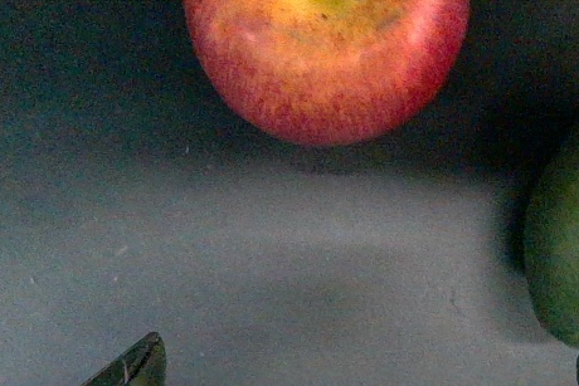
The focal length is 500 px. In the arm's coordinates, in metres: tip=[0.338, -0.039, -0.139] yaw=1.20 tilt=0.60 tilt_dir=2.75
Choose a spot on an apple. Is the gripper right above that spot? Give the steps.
Apple: pixel (325, 35)
Going straight down, the gripper lands at: (346, 320)
Error right in the image ≈ -0.010 m
Error up in the image ≈ 0.070 m
Image right, in the arm's axes = (cos(yaw), sin(yaw)) = (cos(1.20), sin(1.20)) = (0.362, 0.932)
Image up, in the arm's axes = (-sin(yaw), cos(yaw)) = (-0.932, 0.362)
Move = error right * image right + error up * image up = -0.010 * (0.362, 0.932) + 0.070 * (-0.932, 0.362) = (-0.069, 0.016) m
Target = tip + move = (0.338, -0.039) + (-0.069, 0.016) = (0.269, -0.023) m
Length of the move = sqrt((-0.069)^2 + 0.016^2) = 0.071 m
Lined up (within 0.02 m)? 0.071 >= 0.02, so no
